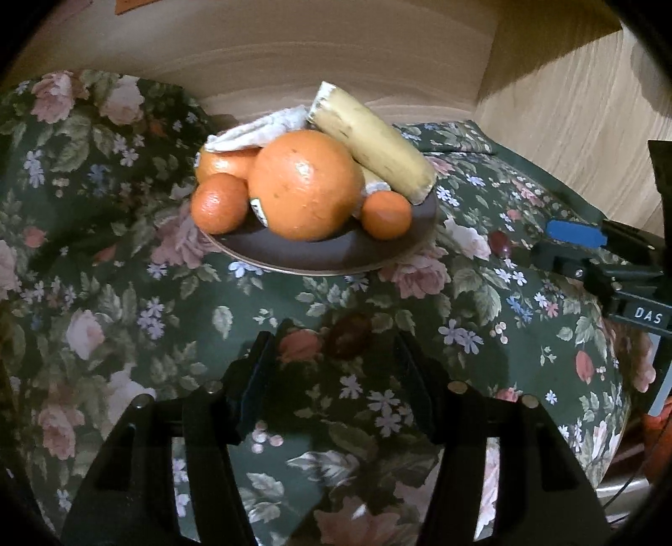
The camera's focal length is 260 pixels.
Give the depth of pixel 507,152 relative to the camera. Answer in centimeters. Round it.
Around 33cm.

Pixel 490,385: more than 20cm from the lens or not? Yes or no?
No.

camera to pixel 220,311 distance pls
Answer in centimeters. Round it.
I'd say 14cm.

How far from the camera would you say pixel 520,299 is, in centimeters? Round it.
About 16cm.

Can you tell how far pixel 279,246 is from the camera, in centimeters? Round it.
Roughly 16cm from the viewpoint.

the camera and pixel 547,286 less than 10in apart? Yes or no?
Yes.

